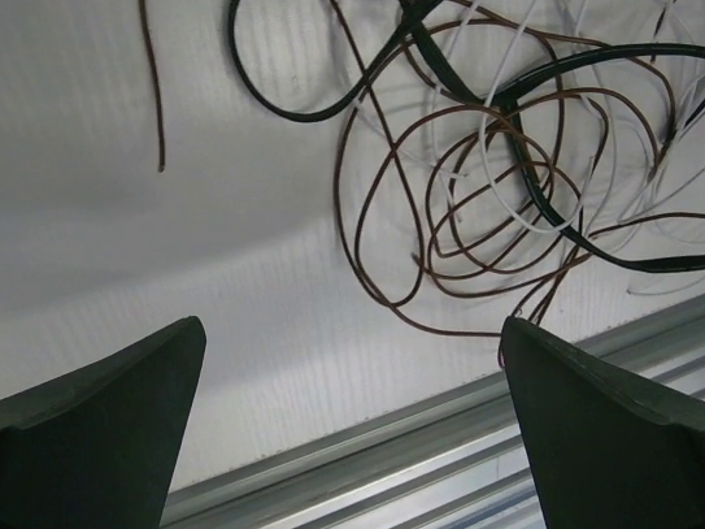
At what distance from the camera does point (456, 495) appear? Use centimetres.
28.4 cm.
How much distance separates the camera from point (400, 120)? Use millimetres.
191 mm.
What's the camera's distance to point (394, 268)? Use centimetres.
21.4 cm.
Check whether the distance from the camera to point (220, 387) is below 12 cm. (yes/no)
No.
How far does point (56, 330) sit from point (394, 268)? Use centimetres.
12.7 cm.
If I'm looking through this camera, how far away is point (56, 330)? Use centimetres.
17.4 cm.
